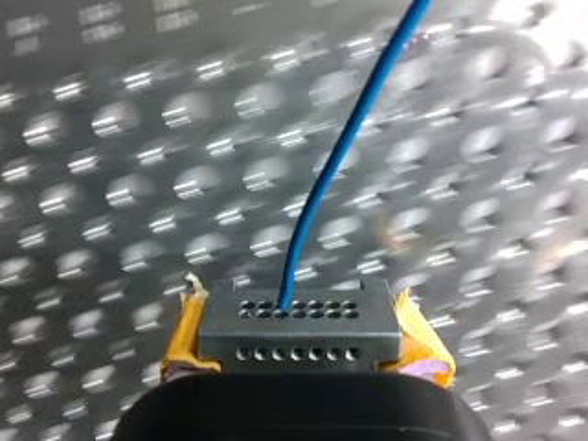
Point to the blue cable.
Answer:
(344, 146)

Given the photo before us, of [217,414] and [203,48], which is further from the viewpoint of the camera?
[203,48]

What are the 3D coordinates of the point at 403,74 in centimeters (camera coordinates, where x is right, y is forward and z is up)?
(2.9, 14.7, 3.8)

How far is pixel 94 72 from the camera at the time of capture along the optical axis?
15.1cm

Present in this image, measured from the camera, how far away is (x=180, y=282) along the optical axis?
16.8 cm

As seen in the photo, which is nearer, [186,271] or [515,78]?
[515,78]

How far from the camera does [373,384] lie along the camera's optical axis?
0.08 m

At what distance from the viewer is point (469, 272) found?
0.533ft

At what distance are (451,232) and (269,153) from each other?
5.7 cm

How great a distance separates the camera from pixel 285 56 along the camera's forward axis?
0.482 ft

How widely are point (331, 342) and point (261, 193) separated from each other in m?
0.06

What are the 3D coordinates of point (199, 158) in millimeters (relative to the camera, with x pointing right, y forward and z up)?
(-27, 156, 17)

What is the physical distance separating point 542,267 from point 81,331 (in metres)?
0.14

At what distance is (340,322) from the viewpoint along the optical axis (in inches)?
4.32

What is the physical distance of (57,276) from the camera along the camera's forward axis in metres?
0.17

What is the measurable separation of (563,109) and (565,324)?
0.210ft

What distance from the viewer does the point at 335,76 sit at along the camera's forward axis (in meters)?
0.15

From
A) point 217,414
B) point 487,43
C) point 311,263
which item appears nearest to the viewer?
point 217,414
